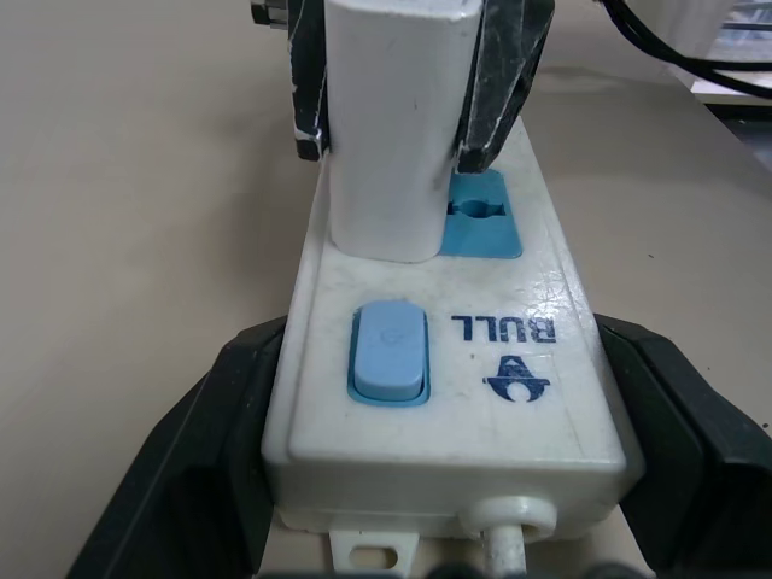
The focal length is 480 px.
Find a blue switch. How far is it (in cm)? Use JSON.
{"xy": [390, 373], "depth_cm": 7.5}
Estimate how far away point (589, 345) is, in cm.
8.5
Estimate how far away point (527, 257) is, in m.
0.102
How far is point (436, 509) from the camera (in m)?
0.079
